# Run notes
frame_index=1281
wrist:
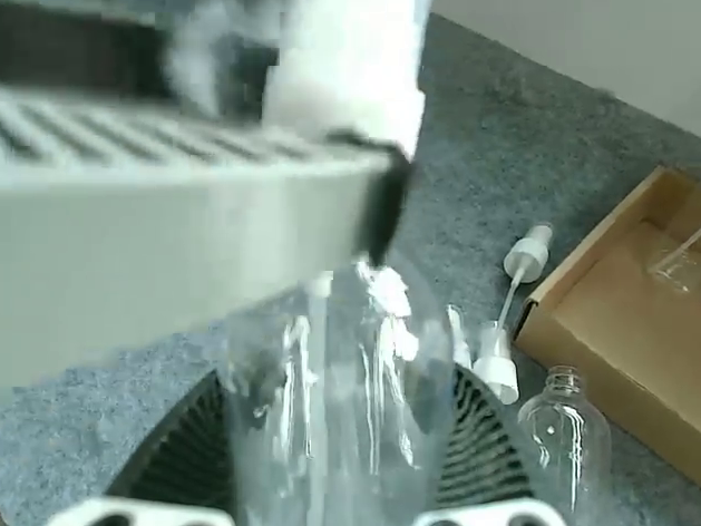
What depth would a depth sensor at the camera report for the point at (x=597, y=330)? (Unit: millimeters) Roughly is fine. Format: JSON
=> {"value_mm": 283}
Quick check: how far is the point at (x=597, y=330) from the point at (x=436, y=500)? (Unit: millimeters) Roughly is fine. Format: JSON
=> {"value_mm": 232}
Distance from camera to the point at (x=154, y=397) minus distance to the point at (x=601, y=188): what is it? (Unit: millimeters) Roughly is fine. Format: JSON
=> {"value_mm": -96}
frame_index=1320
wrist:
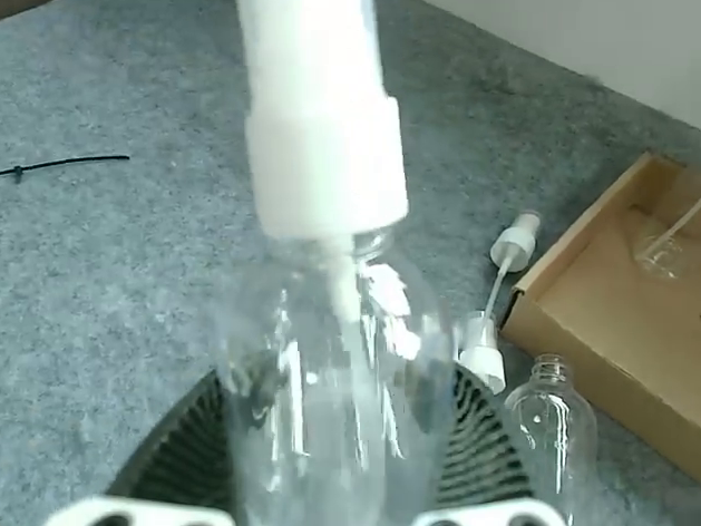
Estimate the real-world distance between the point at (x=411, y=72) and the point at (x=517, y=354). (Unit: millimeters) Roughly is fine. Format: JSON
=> {"value_mm": 278}
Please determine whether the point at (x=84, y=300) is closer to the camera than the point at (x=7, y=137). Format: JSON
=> {"value": true}
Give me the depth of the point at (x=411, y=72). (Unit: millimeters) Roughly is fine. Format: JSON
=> {"value_mm": 441}
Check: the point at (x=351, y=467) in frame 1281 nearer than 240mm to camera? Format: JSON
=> {"value": true}
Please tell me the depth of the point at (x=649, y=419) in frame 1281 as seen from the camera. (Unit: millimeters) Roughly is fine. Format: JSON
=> {"value_mm": 229}
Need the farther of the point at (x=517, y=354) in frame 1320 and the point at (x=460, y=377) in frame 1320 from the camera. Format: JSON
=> {"value": "point at (x=517, y=354) in frame 1320"}
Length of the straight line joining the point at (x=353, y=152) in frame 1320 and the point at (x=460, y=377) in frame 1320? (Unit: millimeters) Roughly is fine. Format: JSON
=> {"value_mm": 53}
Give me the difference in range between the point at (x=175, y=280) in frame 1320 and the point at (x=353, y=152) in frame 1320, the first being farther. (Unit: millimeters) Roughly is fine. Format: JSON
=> {"value_mm": 219}
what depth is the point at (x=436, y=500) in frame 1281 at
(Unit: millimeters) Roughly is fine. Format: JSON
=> {"value_mm": 88}
